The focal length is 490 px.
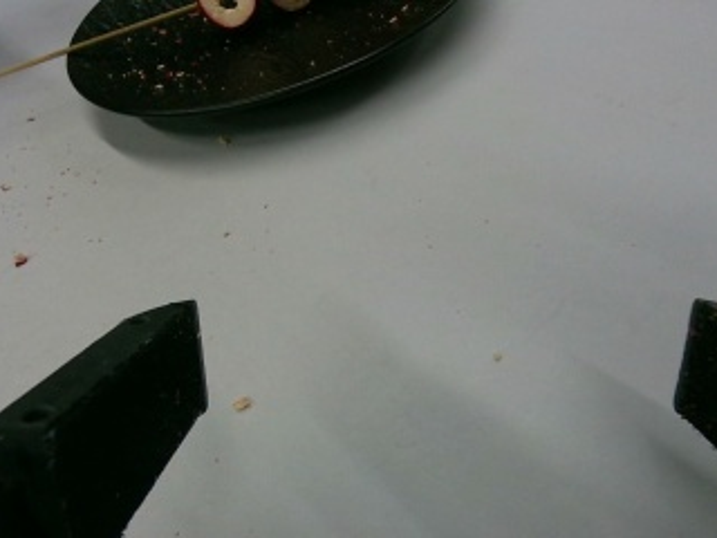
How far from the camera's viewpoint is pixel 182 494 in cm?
12.4

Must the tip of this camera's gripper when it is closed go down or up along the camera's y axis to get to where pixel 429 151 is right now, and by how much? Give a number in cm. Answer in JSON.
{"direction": "up", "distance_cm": 4.9}

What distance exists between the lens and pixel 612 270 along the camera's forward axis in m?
0.129

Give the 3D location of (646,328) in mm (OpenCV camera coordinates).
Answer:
(73, 15, 117)

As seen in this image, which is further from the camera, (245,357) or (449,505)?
(245,357)

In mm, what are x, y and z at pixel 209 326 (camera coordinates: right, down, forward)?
(-46, 18, 154)

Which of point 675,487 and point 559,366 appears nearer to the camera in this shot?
point 675,487

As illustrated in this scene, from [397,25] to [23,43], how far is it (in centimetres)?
26.8

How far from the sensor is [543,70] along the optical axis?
0.617 feet

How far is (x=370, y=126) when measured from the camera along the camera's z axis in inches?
7.61

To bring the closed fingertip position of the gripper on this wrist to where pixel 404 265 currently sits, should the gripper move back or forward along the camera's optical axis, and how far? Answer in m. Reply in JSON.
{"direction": "forward", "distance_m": 0.037}

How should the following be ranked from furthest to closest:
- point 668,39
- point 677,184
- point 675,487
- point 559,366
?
point 668,39 → point 677,184 → point 559,366 → point 675,487

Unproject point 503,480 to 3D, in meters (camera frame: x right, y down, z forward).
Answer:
(0.032, 0.047, 0.106)

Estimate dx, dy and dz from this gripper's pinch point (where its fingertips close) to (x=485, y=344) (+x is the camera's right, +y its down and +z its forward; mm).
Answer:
(17, 13, 15)

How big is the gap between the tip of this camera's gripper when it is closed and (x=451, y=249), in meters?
0.040

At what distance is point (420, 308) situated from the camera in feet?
0.453

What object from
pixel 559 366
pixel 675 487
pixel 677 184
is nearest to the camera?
pixel 675 487

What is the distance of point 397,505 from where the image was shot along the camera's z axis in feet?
0.358

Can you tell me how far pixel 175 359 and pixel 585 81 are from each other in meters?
0.173

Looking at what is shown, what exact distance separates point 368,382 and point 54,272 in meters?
0.131

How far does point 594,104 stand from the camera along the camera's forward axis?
0.556 feet

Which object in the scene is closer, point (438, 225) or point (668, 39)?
point (438, 225)

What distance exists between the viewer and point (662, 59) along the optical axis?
0.175 m

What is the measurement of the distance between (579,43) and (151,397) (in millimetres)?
203

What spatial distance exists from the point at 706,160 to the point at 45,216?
245 mm

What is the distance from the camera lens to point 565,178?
15.3 cm

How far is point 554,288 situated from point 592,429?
0.039 meters
